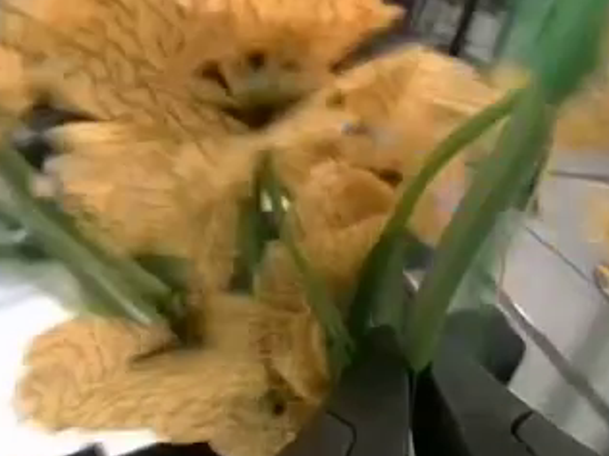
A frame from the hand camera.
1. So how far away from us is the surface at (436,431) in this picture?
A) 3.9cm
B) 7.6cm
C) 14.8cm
B
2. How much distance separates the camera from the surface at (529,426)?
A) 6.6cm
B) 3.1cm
A
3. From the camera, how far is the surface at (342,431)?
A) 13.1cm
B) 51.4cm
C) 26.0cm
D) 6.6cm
D
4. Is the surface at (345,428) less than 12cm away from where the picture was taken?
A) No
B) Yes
B
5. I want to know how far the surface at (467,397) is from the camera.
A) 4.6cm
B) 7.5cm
B
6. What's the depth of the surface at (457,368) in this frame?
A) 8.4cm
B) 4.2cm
A
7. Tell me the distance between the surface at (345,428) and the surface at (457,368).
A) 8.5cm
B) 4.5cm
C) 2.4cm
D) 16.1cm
C
